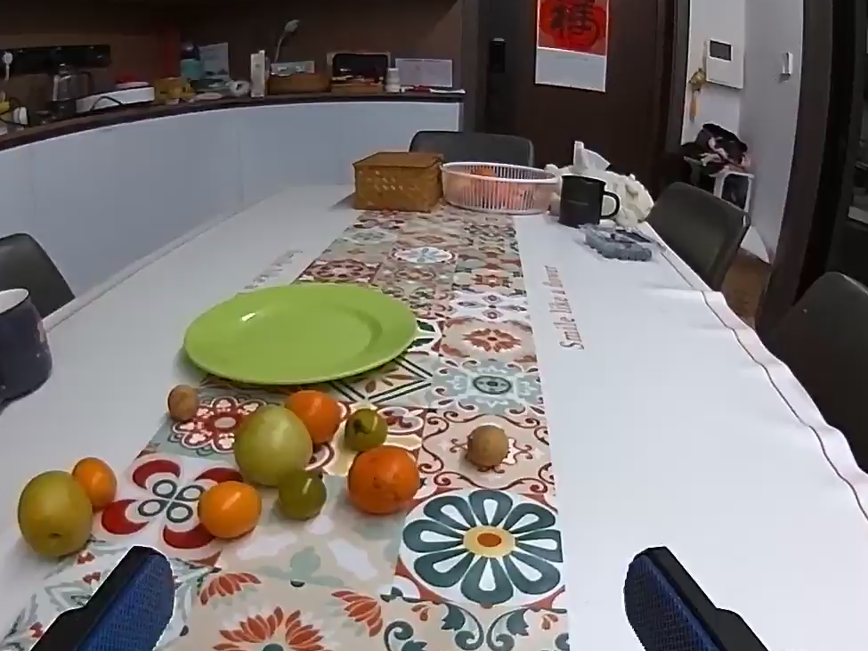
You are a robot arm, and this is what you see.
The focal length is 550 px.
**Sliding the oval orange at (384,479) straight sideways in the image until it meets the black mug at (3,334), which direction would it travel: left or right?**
left

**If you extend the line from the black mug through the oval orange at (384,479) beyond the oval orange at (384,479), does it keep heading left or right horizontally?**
right

